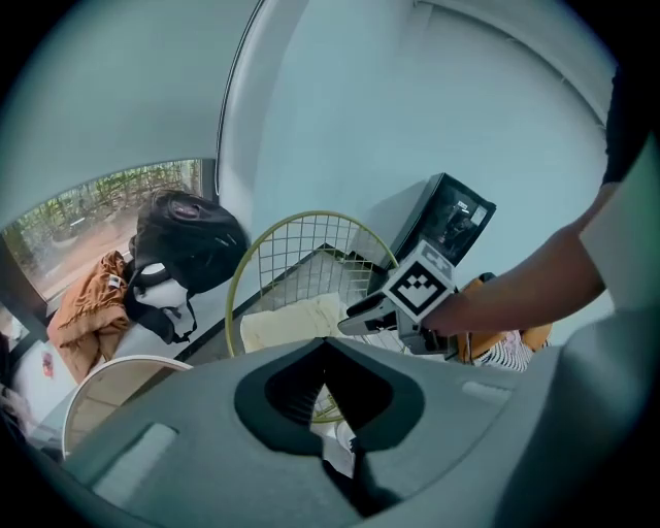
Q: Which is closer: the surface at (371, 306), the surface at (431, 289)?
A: the surface at (431, 289)
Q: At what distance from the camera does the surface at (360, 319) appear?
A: approximately 24.0 cm
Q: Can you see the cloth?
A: yep
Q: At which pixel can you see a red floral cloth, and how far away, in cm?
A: not found
